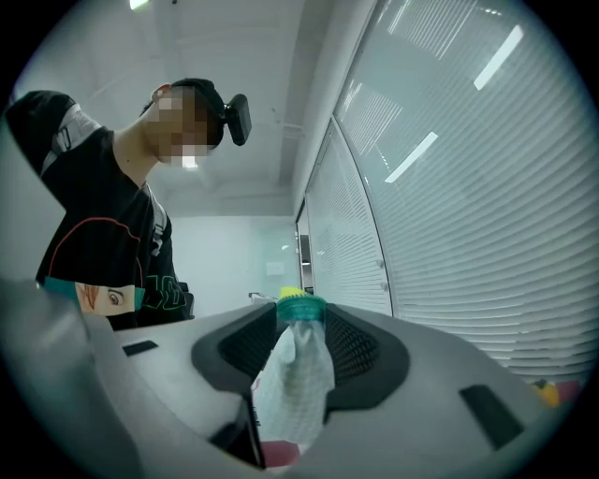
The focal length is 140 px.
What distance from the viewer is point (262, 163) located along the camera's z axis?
2.626 meters

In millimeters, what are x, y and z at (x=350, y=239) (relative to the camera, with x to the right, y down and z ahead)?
(310, 18, 864)

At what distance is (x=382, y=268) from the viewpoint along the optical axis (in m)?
0.549

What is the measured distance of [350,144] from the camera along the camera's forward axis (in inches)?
31.41

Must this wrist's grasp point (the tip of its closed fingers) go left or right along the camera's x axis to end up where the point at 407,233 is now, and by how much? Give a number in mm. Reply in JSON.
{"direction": "right", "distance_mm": 402}

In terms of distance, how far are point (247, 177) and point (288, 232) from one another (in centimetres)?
162.2

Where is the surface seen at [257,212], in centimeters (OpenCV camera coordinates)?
(-88.7, -49.6, 279.0)

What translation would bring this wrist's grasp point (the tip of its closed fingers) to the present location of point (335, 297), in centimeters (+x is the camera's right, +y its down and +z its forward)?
(27.3, 42.3, 93.2)

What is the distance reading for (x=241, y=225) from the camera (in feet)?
8.622

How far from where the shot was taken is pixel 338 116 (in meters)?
0.915

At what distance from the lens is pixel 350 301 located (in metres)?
0.829

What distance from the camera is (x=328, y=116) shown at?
103.2 cm

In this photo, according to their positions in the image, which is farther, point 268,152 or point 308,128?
point 268,152

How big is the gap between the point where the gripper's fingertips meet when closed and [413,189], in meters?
0.561

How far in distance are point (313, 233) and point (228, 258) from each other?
1663mm

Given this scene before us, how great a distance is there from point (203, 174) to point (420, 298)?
3.630 metres

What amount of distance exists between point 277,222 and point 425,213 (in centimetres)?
255.4

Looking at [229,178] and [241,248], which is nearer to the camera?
[241,248]

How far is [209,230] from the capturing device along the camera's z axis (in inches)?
98.38

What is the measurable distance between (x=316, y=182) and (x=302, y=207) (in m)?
0.761

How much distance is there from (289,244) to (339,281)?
171.4cm

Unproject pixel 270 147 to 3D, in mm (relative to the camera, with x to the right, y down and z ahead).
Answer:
(-567, -1627, 2280)

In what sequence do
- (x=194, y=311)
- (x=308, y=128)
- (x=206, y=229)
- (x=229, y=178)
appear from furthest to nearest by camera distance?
(x=229, y=178) → (x=206, y=229) → (x=194, y=311) → (x=308, y=128)

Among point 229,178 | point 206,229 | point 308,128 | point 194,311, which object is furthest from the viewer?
point 229,178

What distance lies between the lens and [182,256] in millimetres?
2242

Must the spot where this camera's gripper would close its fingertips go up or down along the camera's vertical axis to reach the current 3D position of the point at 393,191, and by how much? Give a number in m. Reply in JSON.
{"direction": "up", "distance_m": 0.244}

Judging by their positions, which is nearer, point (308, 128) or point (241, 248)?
point (308, 128)
